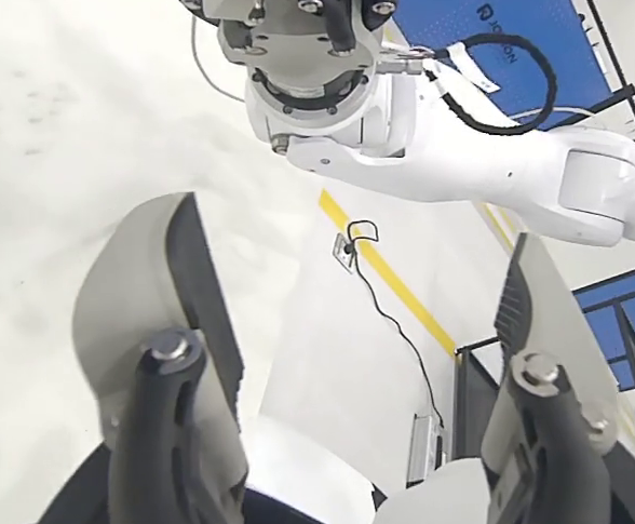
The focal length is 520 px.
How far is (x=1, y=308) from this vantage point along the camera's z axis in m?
0.281

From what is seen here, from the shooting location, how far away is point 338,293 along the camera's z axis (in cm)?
180.4

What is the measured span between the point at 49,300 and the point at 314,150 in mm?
183

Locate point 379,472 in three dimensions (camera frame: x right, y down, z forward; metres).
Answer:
(0.197, 0.667, 1.641)

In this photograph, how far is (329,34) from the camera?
201 millimetres

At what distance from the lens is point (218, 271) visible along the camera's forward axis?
16.70 inches

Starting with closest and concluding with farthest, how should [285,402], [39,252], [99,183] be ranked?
[39,252] → [99,183] → [285,402]

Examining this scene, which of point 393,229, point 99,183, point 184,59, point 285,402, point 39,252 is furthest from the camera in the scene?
point 393,229

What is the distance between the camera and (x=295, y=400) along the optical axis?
144.5cm

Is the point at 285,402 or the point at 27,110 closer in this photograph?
the point at 27,110

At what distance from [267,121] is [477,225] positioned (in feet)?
11.247

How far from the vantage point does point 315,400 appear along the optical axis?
151.7cm

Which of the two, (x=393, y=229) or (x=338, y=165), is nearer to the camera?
(x=338, y=165)

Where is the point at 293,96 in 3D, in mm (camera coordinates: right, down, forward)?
(-13, -92, 287)

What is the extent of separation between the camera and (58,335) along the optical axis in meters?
0.302

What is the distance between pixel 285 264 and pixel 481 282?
113.79 inches

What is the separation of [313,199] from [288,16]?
0.386 metres

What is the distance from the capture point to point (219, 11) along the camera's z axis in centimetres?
16.8

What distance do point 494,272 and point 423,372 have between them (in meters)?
1.615

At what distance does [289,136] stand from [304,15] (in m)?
0.137

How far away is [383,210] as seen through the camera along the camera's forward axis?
234.2cm

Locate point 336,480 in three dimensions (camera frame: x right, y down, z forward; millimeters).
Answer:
(35, 403, 965)
